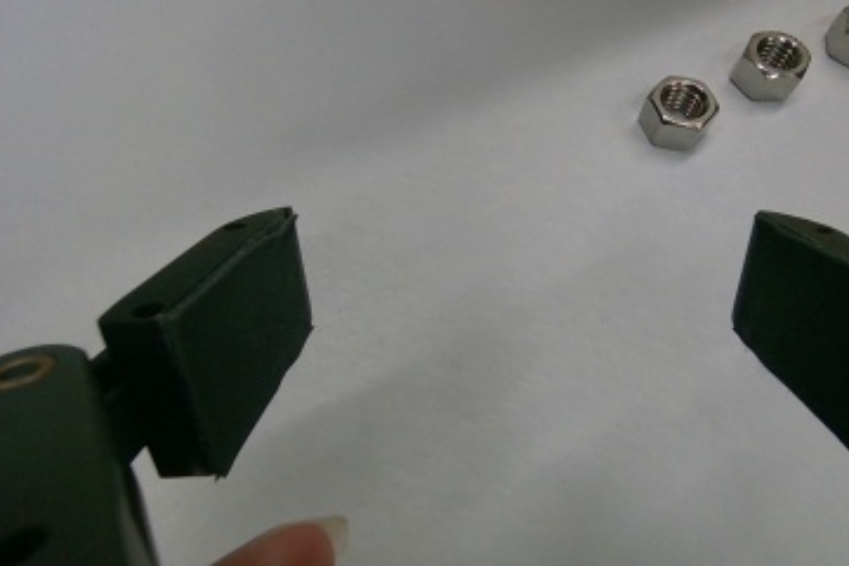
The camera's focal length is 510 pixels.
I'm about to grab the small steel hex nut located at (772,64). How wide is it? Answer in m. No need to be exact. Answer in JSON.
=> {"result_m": 0.02}
